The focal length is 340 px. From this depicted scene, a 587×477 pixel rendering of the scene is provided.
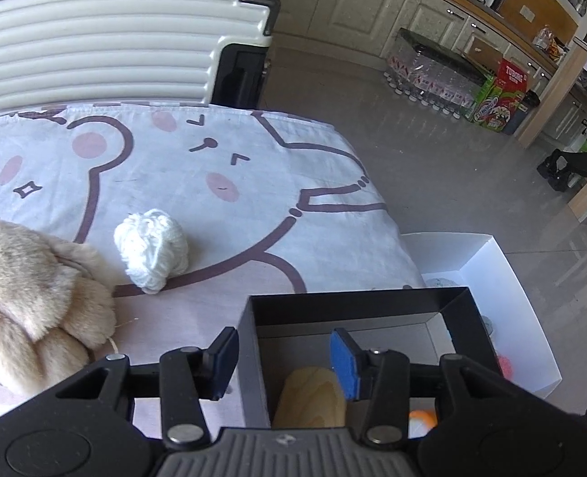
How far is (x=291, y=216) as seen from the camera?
36.1 cm

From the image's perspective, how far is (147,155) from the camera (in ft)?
1.157

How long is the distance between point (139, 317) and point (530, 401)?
0.253 metres

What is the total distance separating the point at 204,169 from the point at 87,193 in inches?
5.05

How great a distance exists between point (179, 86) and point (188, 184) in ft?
0.676

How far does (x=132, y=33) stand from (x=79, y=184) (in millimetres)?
218

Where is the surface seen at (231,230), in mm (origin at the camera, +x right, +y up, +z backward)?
(-58, 8, -324)

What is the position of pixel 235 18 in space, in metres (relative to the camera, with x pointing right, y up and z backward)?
(-0.078, 0.309, -0.409)

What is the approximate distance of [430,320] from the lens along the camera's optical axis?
1.058 ft

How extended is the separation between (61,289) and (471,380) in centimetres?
23.5

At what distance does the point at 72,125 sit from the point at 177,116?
0.137 meters

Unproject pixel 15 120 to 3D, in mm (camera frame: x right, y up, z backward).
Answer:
(-348, 159, -314)

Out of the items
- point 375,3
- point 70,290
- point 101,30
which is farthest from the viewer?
point 375,3

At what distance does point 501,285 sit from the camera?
0.516 meters

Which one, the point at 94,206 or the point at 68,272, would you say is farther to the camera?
the point at 94,206

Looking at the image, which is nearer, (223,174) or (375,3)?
(223,174)

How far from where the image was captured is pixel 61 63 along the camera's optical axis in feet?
1.083

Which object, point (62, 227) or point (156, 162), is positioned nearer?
point (62, 227)

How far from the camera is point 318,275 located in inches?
12.87

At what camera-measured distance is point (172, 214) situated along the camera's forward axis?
0.313 metres

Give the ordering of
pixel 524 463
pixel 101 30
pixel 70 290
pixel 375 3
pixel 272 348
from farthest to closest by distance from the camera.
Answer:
pixel 375 3 > pixel 101 30 > pixel 272 348 > pixel 70 290 > pixel 524 463

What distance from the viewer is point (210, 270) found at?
29.1cm

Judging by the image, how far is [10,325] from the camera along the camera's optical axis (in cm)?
16.2
